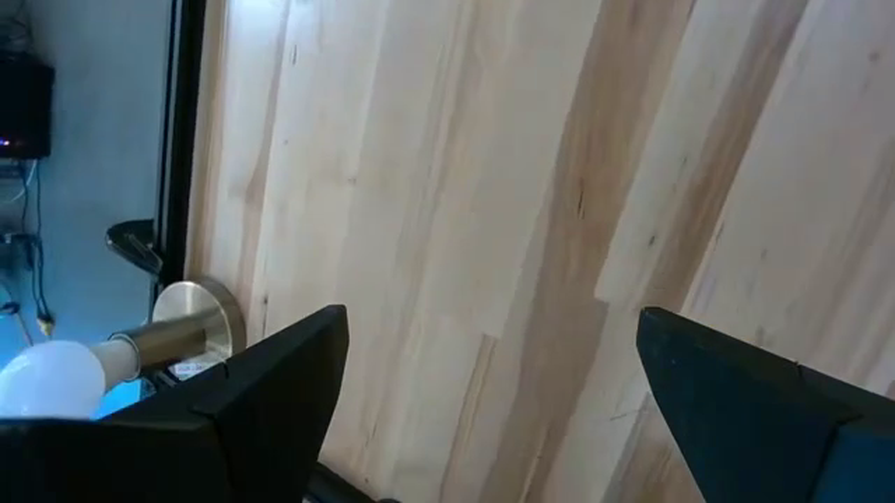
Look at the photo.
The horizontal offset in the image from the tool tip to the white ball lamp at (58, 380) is 266 mm left.
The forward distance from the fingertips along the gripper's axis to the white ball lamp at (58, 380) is 149 mm.
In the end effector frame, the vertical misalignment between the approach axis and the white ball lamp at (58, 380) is 121 mm down.
